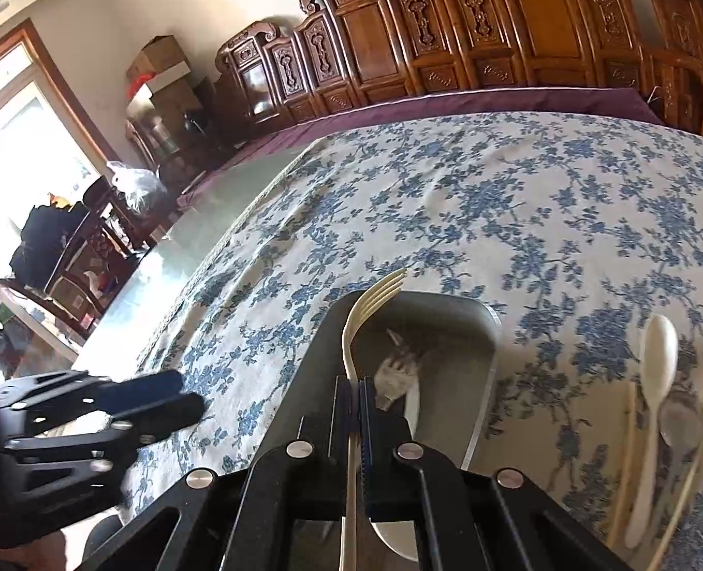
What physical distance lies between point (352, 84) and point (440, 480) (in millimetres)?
1466

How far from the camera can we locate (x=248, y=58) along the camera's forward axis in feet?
4.382

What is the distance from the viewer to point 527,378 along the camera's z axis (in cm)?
18.8

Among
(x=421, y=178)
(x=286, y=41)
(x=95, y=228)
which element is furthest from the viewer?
(x=286, y=41)

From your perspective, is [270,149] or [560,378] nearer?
[560,378]

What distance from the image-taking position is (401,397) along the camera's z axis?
19.3 cm

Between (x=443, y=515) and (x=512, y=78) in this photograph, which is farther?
(x=512, y=78)

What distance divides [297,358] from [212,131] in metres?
1.790

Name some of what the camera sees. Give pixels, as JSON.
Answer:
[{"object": "cream plastic fork", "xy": [347, 347]}, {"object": "carved wooden chairs", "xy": [459, 27]}, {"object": "cream spoon", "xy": [654, 405]}]

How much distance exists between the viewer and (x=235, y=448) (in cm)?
24.1

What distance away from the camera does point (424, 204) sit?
0.363 metres

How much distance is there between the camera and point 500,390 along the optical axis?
0.192 metres

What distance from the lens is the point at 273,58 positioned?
4.197 ft

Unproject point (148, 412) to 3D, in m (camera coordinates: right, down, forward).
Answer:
(-0.096, 0.058, 0.119)

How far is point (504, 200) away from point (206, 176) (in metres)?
1.559

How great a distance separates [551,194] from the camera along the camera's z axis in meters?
0.293

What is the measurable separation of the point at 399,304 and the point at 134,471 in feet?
1.174

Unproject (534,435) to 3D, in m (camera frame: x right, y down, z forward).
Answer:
(0.116, 0.093, 0.161)
